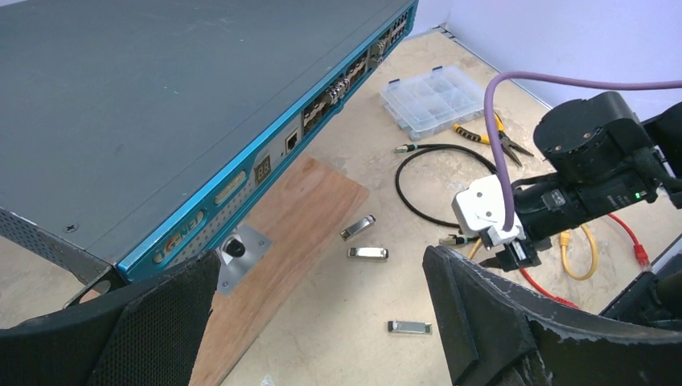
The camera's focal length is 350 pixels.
**What distance separates the surface at (x=247, y=352) from the camera?**
~43.0 cm.

**I'd like to know how much farther the surface at (x=577, y=258) is than the surface at (x=276, y=51) from where the camera is.**
~27.1 cm.

**What distance separates the surface at (x=526, y=67) from the surface at (x=276, y=51)?**
~78.2 cm.

**So how far is the surface at (x=515, y=326) from the surface at (x=129, y=171)?**
~17.7 cm.

**please estimate depth for the surface at (x=515, y=326)**
~7.8 cm.

**Which has the lower depth value, the surface at (x=424, y=119) or the surface at (x=526, y=67)?**
The surface at (x=424, y=119).

**Under 7 cm from the camera, the surface at (x=129, y=171)?**
No.

